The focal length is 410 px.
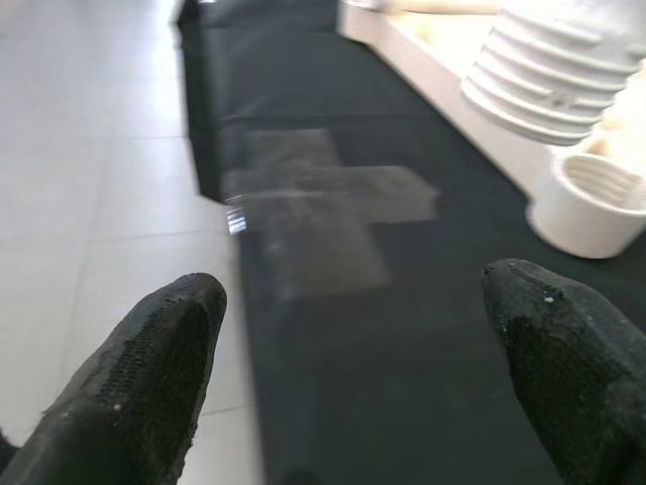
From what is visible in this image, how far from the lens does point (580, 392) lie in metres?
0.065

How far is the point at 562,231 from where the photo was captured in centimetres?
26.6

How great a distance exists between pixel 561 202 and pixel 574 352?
8.83 inches

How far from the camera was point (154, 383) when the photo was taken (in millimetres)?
65

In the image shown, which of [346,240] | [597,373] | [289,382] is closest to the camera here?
[597,373]

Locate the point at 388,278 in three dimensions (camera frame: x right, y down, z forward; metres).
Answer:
(0.035, 0.022, 0.244)

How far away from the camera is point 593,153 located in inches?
12.32

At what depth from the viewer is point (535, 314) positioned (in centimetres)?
7.7

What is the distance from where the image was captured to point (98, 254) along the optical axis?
3.465 feet

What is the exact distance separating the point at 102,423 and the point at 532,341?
73mm

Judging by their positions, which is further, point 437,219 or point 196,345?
point 437,219

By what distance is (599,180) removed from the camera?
27.7 cm

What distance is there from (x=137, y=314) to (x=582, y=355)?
76mm

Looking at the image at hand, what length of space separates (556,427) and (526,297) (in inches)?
0.92

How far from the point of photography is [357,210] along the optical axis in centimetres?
28.4

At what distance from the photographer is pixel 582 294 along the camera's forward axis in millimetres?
72

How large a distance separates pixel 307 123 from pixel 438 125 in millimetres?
121

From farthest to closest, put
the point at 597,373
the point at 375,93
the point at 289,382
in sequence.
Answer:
1. the point at 375,93
2. the point at 289,382
3. the point at 597,373

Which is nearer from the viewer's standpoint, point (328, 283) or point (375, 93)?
point (328, 283)

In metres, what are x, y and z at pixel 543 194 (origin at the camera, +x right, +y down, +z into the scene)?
(0.143, -0.031, 0.275)

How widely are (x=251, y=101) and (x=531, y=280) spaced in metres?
0.347

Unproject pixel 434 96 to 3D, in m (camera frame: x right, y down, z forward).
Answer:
(0.101, -0.138, 0.393)

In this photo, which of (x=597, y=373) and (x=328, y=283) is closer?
(x=597, y=373)
